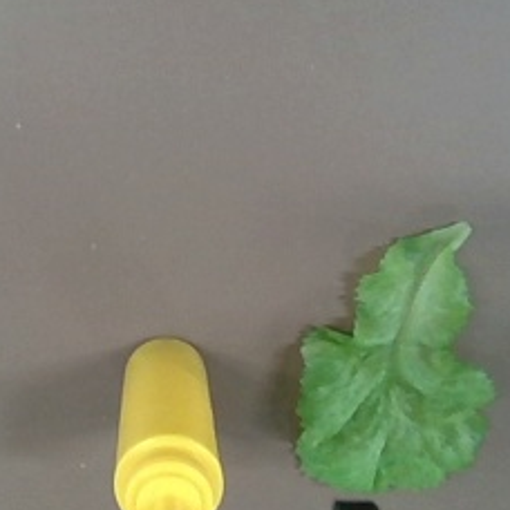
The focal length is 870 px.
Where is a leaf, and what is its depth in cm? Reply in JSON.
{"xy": [392, 403], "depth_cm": 50.0}
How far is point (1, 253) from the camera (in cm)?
49.6
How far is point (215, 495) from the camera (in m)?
0.371
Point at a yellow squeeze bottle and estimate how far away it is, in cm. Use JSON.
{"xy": [168, 482], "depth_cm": 36.1}
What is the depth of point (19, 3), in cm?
46.9
